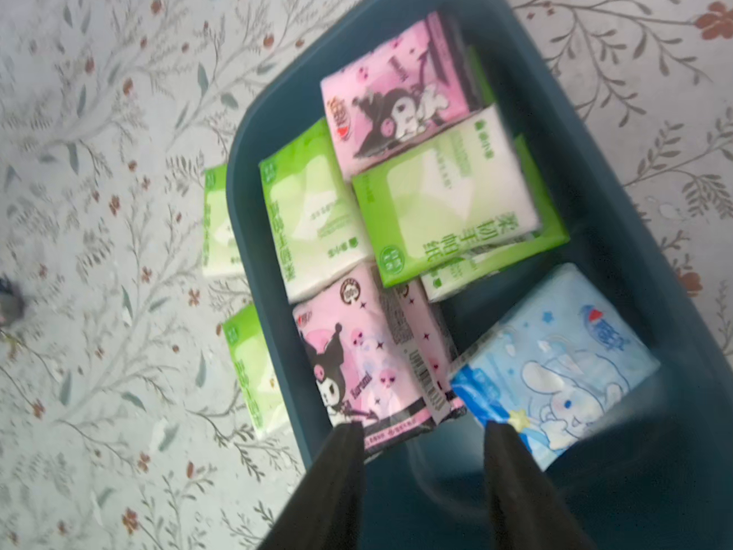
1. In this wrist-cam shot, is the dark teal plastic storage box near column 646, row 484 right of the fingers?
yes
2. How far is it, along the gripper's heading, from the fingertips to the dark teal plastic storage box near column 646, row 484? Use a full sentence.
Projected onto the approach axis, the distance from the fingertips to the dark teal plastic storage box near column 646, row 484 comes to 1.5 in.
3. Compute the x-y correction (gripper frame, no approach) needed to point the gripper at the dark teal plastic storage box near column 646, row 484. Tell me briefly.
It's 3.7 in to the right and 2.9 in down.
